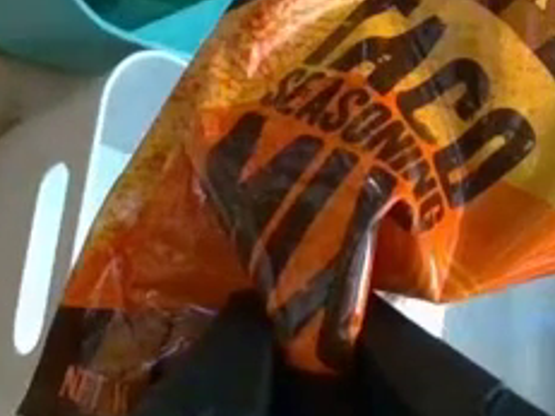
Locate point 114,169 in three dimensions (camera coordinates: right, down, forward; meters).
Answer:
(-0.070, -0.016, 0.325)

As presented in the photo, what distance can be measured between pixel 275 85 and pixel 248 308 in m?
0.03

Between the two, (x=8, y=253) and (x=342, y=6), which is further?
(x=8, y=253)

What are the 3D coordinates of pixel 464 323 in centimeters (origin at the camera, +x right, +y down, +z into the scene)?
(52.3, 32.5, 224.3)

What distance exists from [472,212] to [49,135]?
0.18 metres

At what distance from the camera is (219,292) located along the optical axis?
0.10 metres

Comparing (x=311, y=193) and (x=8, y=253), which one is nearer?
(x=311, y=193)

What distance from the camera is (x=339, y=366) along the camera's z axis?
8.9 centimetres

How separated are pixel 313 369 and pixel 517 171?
37 mm

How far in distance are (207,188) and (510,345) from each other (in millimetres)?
2486

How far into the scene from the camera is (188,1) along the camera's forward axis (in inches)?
10.83

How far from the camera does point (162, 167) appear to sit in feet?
0.34

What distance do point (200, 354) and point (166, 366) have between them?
0.060ft

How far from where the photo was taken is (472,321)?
227.9 centimetres

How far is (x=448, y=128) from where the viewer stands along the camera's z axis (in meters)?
0.10

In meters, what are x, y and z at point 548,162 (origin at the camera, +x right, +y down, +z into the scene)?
(0.034, -0.006, 0.100)

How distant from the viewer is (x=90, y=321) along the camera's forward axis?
4.11 inches

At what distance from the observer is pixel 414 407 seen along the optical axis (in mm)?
73

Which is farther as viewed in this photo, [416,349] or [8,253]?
[8,253]

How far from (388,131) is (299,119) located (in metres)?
0.01

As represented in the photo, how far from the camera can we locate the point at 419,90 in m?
0.10
